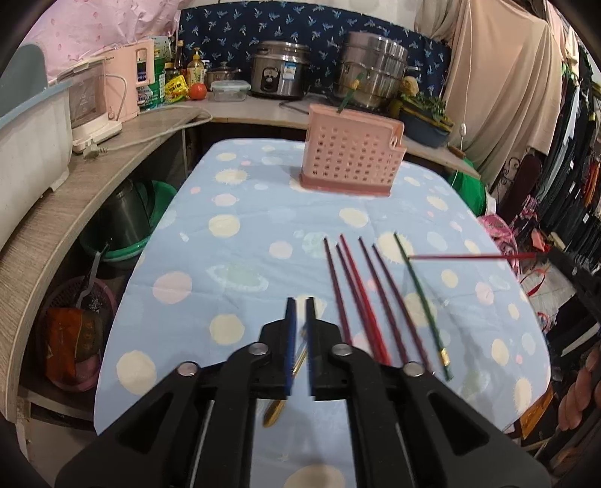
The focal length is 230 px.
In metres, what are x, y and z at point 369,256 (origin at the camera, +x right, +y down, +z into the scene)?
(0.095, 0.019, 0.313)

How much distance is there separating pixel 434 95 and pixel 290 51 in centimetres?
77.3

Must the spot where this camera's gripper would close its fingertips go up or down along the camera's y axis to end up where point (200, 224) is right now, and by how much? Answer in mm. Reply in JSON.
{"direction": "up", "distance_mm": 62}

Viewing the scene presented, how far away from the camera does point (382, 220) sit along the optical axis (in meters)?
0.379

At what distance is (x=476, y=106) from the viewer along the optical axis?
836mm

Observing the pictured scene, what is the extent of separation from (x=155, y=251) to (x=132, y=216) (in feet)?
1.080

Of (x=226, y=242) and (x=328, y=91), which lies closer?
(x=226, y=242)

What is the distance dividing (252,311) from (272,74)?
2.868 ft

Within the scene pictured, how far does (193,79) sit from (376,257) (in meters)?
1.050

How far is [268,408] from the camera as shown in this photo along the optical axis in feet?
0.537

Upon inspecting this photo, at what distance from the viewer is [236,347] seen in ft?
0.658

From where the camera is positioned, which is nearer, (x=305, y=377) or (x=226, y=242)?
(x=305, y=377)

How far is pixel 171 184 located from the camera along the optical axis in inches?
26.94

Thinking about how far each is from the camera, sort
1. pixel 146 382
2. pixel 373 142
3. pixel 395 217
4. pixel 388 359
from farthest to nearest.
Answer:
pixel 395 217 > pixel 373 142 > pixel 388 359 > pixel 146 382

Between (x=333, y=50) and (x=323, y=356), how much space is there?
1283mm

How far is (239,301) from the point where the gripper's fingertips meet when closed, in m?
0.129

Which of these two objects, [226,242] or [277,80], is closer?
[226,242]

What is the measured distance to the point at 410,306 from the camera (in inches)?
10.36

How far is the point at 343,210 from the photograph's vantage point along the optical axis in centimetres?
38.1

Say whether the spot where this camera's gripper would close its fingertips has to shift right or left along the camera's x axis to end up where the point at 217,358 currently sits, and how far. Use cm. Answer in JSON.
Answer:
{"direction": "left", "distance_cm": 7.9}

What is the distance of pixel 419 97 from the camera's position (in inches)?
26.15

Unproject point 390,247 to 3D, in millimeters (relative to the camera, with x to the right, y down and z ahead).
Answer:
(136, 7, 334)

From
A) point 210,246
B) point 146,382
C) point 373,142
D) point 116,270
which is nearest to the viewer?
point 146,382

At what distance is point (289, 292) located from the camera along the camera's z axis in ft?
0.837

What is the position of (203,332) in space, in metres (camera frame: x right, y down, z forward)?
(-0.098, 0.089, 0.205)

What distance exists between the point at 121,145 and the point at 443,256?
0.635 meters

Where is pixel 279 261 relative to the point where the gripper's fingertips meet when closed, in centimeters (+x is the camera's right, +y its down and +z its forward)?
(-2.7, -1.3, 15.6)
